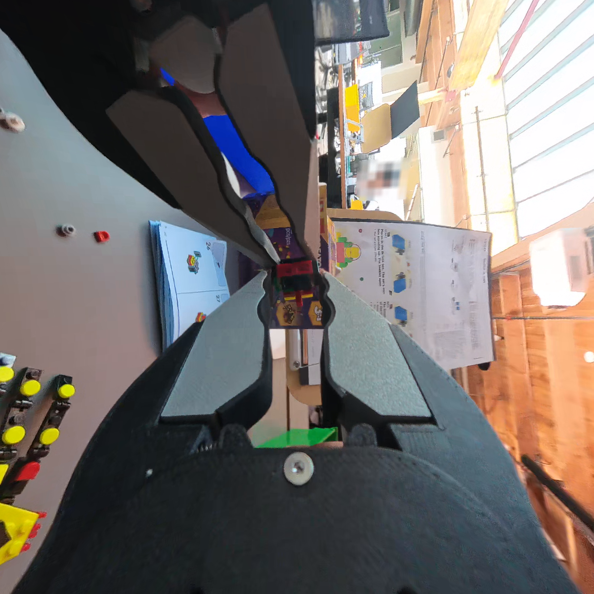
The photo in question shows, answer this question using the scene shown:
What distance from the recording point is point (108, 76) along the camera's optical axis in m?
0.085

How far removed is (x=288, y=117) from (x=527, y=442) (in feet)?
21.537

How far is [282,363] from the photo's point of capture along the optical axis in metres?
0.541

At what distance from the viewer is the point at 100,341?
0.616 ft

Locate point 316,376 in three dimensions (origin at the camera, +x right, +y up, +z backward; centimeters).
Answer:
(3.2, -13.6, -42.6)

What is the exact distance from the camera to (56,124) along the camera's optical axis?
0.547 ft

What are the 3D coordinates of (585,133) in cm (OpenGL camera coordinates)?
(518.6, 293.9, -448.0)

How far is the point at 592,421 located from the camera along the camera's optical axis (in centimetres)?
320.3

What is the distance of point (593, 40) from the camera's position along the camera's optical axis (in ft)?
13.863

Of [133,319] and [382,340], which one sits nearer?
[382,340]

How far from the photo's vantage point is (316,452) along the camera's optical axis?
0.052 meters

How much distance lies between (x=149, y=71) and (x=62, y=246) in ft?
0.442

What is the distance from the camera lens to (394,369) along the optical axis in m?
0.076

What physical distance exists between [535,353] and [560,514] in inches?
94.69

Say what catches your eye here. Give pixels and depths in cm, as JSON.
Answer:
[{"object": "propped printed sheet", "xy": [418, 289], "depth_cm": 47.0}, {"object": "open instruction booklet", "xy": [189, 276], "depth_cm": 25.9}, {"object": "purple lego box", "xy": [297, 315], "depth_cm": 34.9}]

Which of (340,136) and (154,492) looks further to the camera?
(340,136)

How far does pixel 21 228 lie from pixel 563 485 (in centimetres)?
563.8

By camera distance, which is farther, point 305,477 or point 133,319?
point 133,319
